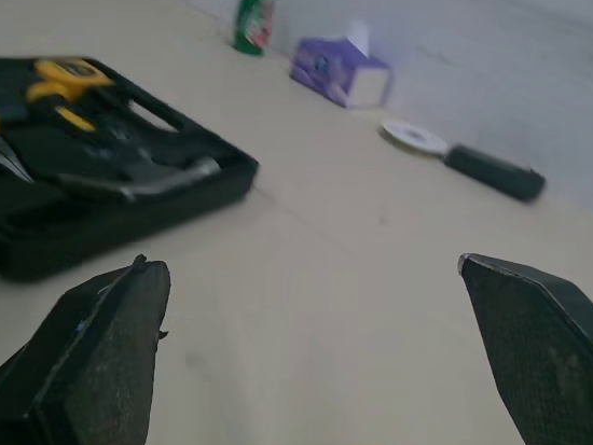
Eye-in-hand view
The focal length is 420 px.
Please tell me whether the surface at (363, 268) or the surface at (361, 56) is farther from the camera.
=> It's the surface at (361, 56).
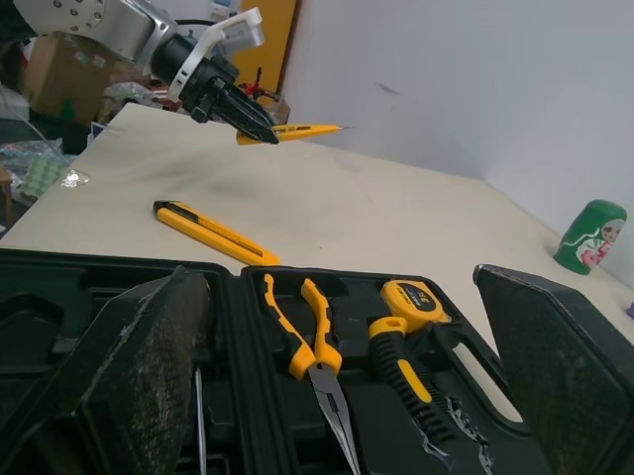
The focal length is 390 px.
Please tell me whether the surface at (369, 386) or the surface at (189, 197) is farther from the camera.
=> It's the surface at (189, 197).
